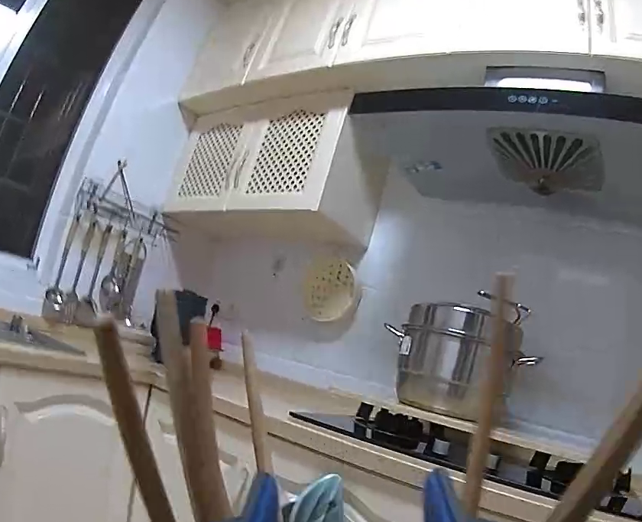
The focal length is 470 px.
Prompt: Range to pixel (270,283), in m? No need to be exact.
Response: ~1.71 metres

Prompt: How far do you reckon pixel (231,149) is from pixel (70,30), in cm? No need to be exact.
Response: ~79 centimetres

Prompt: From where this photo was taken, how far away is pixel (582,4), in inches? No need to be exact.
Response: ~37 inches

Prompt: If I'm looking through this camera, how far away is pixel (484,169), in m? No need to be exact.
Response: ~1.23 metres

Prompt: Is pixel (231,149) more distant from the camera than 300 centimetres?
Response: no

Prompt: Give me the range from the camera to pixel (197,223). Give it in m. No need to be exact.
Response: ~1.75 metres

